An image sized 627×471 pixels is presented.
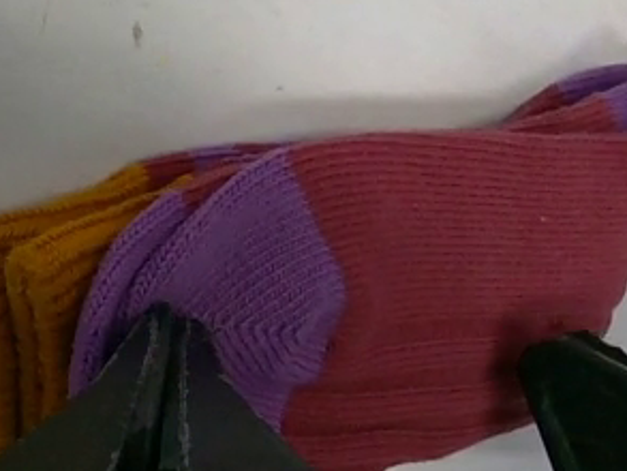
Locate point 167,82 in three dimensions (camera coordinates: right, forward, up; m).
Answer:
(-0.027, 0.155, 0.029)

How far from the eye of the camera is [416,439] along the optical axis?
0.657 feet

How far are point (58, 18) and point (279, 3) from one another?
0.047 metres

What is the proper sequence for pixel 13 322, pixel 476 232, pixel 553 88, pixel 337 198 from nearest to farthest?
pixel 13 322
pixel 337 198
pixel 476 232
pixel 553 88

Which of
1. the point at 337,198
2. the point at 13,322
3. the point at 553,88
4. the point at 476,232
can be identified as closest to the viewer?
the point at 13,322

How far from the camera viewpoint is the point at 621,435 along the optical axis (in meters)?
0.181

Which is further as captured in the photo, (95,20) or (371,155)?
(371,155)

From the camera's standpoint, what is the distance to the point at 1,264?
0.137m

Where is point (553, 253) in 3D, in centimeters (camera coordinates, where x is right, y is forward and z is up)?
(5.5, 20.4, -0.4)

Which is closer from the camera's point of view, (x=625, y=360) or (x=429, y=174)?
(x=429, y=174)

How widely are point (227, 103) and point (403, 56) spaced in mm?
48

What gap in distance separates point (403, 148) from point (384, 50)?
2.9cm

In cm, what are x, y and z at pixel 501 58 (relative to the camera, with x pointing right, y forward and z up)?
(4.6, 21.6, 4.4)

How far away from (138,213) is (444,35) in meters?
0.091

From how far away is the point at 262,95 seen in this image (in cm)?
17.0

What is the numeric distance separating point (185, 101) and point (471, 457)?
0.171 metres

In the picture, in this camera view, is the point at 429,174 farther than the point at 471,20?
No

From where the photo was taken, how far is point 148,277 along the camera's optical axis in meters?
0.142

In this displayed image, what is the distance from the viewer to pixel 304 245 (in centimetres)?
16.2

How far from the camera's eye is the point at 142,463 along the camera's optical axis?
0.268ft

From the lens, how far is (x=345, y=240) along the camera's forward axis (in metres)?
0.167

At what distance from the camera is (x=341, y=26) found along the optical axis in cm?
17.8

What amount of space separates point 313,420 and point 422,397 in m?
0.029
